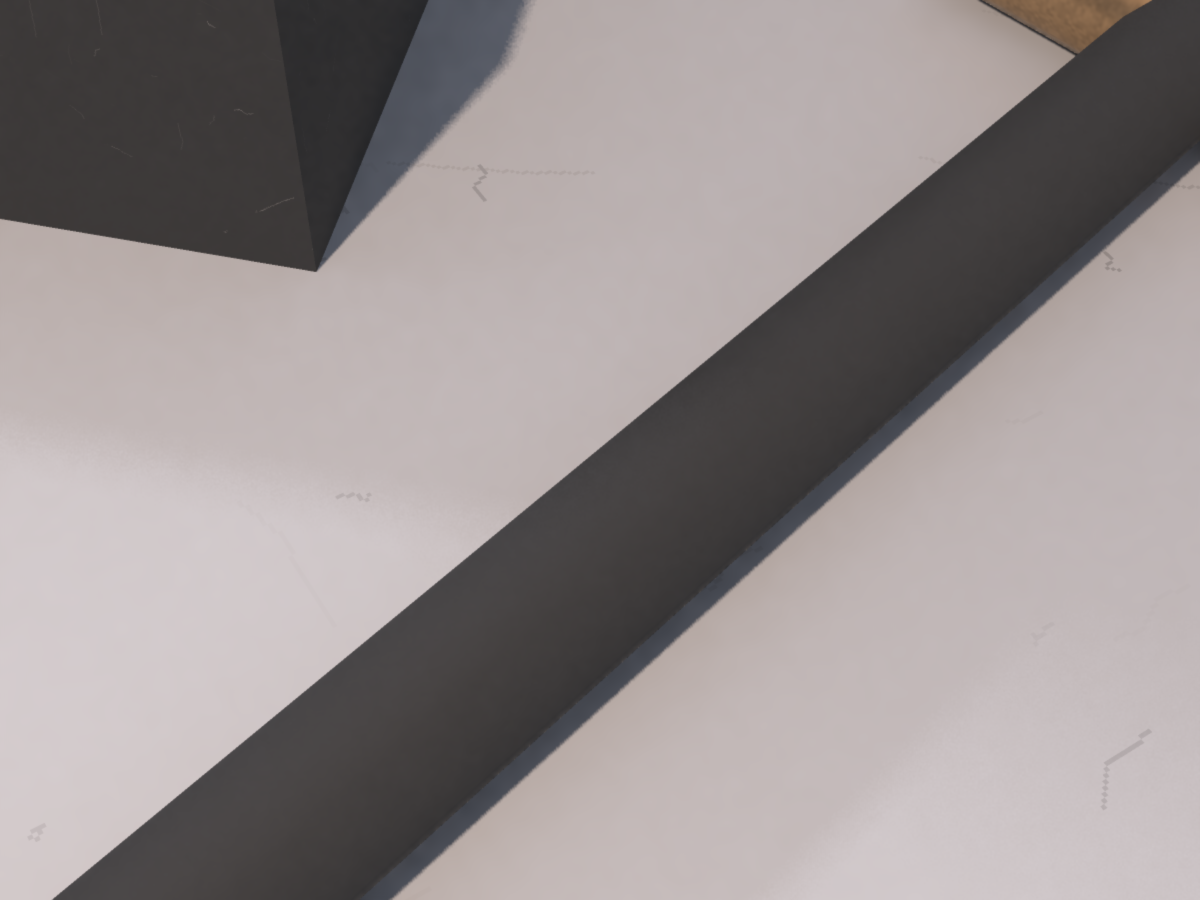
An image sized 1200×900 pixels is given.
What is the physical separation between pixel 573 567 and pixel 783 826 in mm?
46

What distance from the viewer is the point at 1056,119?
30.7 centimetres

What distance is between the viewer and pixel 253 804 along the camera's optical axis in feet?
0.761

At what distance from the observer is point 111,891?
22.6cm

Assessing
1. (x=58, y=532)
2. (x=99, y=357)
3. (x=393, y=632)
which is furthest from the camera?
(x=99, y=357)

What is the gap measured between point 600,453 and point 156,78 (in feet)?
0.299

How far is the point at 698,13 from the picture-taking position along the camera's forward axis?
0.361 m

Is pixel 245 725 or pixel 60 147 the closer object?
pixel 245 725

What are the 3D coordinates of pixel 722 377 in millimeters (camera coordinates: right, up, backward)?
(18, 10, -275)

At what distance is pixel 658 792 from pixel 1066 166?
0.120 metres

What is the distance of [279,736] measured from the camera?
23.9 centimetres

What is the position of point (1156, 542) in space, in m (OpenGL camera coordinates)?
(0.084, -0.014, -0.288)

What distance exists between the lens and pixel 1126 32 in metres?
0.322

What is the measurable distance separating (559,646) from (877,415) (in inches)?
2.55

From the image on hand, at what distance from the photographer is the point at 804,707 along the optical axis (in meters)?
0.270

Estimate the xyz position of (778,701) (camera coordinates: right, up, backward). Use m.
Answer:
(0.025, -0.036, -0.271)

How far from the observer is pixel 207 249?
32.1 centimetres

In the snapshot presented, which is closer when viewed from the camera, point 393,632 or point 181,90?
point 393,632

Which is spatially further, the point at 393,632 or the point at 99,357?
the point at 99,357

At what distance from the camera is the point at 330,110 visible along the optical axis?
31.1 centimetres

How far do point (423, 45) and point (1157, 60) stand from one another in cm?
13.1

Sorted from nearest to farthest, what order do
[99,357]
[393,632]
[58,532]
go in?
[393,632], [58,532], [99,357]

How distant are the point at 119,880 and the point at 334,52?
5.58 inches
